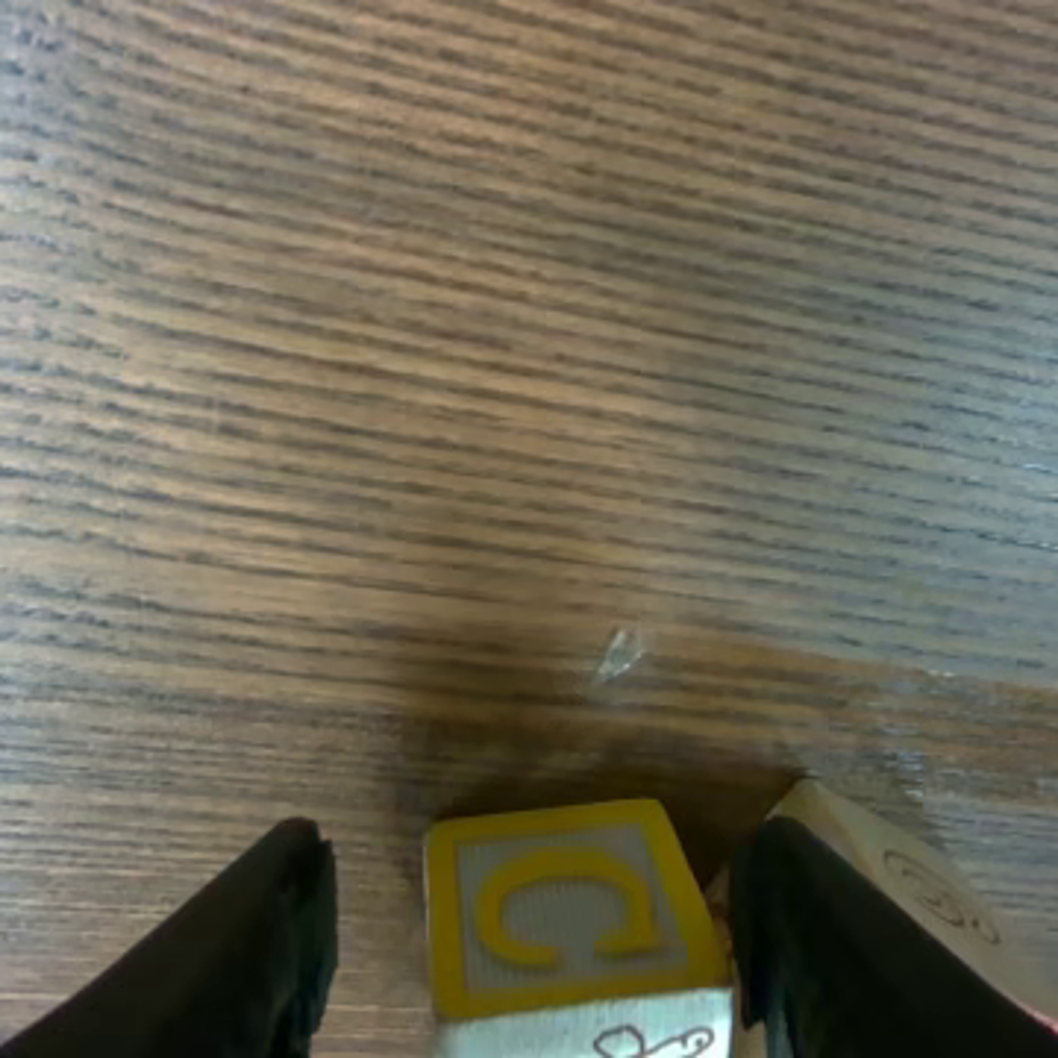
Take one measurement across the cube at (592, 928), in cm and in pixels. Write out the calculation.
Real size ≈ 2.9 cm
Edges: (430, 928), (715, 928)
Size in the image = 715 − 430 = 285 px
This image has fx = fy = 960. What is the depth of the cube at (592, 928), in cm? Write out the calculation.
Depth = focal length × real size ÷ size in the image = 960 × 2.9 ÷ 285 = 9.8 cm
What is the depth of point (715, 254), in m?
0.097
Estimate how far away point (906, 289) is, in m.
0.101
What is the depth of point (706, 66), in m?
0.090
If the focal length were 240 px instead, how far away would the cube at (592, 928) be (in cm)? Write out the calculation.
Depth = focal length × real size ÷ size in the image = 240 × 2.9 ÷ 285 = 2.4 cm
